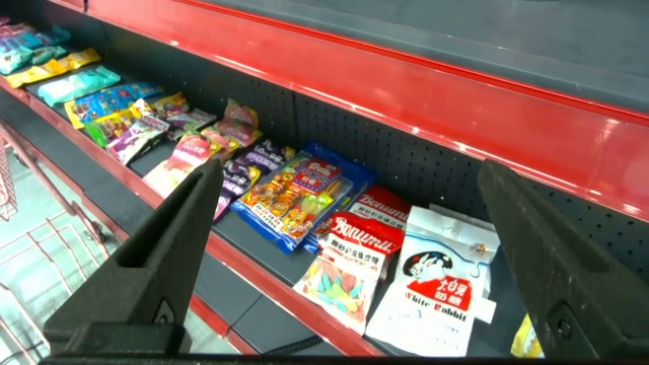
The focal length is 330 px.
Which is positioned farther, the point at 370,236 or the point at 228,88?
the point at 228,88

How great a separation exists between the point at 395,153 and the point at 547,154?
1.636 feet

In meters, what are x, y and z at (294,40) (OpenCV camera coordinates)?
(-0.018, -0.092, 0.213)

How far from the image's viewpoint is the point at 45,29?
1.45 metres

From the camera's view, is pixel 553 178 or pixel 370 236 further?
pixel 370 236

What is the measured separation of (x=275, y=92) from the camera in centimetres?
75.6

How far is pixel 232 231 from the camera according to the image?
2.045 feet

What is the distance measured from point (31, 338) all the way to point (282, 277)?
3.352 feet

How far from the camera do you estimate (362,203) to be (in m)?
0.65

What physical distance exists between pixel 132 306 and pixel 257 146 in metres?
0.75

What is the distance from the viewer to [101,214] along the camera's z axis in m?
1.24

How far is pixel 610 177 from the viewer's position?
0.468ft

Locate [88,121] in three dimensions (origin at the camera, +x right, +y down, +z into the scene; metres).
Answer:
(-0.620, -0.167, 0.880)

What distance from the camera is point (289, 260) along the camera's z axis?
570 mm

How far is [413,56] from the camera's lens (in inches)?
7.11

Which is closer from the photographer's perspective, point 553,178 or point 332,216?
point 553,178

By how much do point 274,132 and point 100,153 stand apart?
0.43 metres

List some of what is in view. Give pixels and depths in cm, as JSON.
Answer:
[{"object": "flat sachets", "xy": [299, 193], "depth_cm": 64.6}]
